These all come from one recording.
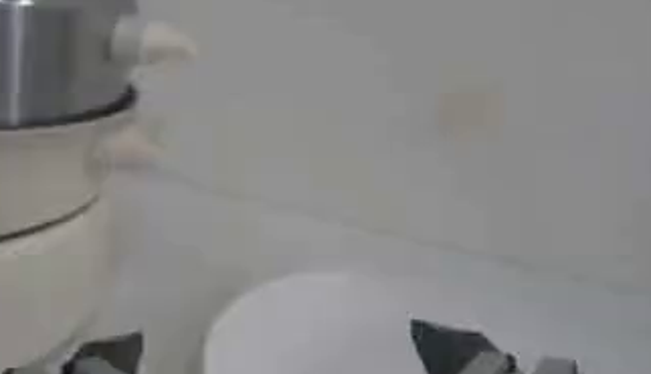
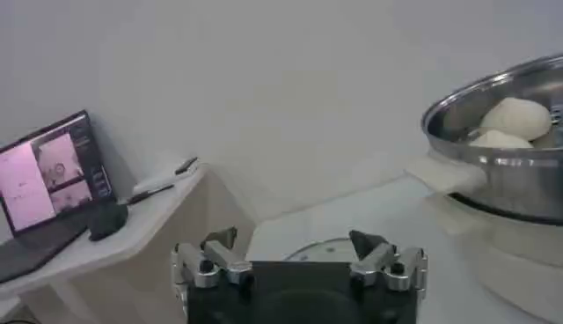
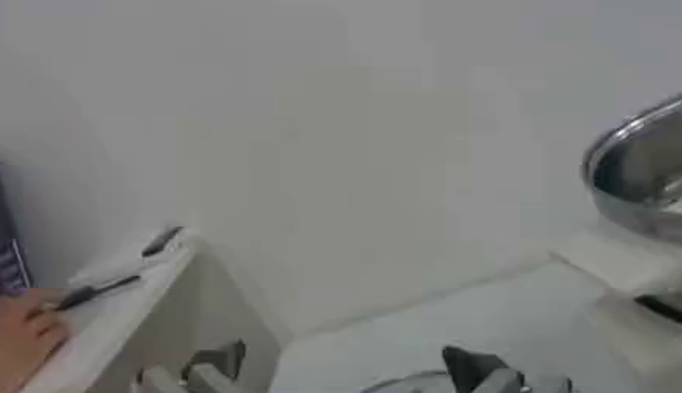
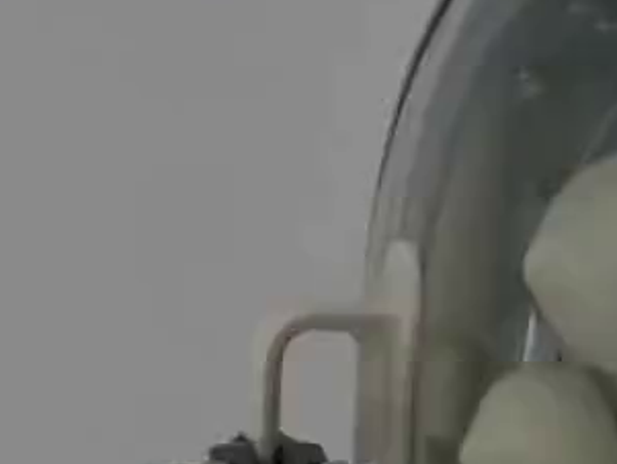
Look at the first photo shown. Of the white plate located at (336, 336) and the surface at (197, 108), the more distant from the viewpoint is the surface at (197, 108).
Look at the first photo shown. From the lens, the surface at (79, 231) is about 35.5 cm away.
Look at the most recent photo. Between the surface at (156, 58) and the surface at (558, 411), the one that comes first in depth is the surface at (558, 411).
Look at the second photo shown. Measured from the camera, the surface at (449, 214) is 33.8 cm away.
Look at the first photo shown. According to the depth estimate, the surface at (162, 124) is 69.3 cm from the camera.
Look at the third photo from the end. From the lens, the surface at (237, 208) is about 80.9 cm away.
